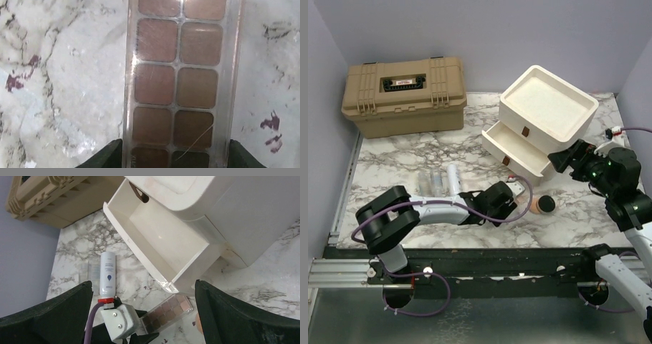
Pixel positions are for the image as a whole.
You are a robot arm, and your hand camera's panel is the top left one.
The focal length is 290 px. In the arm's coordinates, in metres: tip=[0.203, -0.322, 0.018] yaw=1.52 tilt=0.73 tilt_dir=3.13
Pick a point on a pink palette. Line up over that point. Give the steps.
Pink palette: at (175, 62)
Going straight down, the gripper lands at: (175, 147)
Offset right in the image ≈ 0.000 m
Offset up in the image ≈ 0.043 m
Image right, in the arm's axes = (cos(yaw), sin(yaw)) = (cos(1.52), sin(1.52)) = (0.051, 0.999)
Image up, in the arm's axes = (-sin(yaw), cos(yaw)) = (-0.999, 0.051)
Move = offset right * image right + offset up * image up = 0.000 * (0.051, 0.999) + 0.043 * (-0.999, 0.051) = (-0.043, 0.002) m
Target = tip + move = (0.203, -0.322) + (-0.043, 0.002) = (0.160, -0.320) m
Distance to move = sqrt((-0.043)^2 + 0.002^2) = 0.043 m
Already lined up (within 0.02 m)? 0.043 >= 0.02, so no
